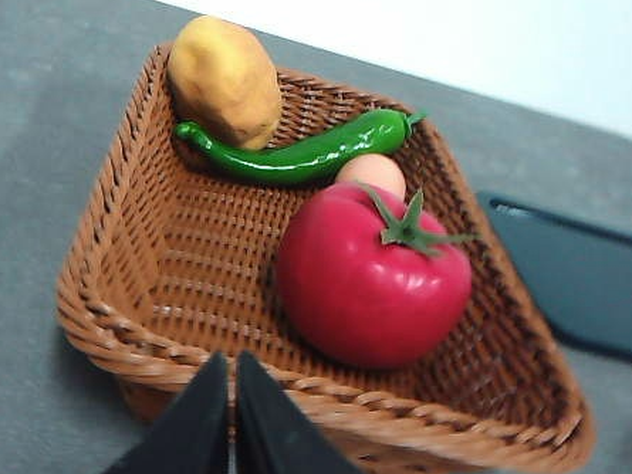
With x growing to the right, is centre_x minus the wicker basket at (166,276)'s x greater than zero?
yes
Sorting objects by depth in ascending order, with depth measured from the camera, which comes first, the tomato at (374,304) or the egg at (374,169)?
the tomato
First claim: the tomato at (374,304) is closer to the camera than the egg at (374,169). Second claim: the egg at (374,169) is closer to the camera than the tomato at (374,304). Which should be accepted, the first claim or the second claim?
the first claim
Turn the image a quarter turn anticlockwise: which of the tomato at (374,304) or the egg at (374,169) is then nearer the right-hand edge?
the tomato
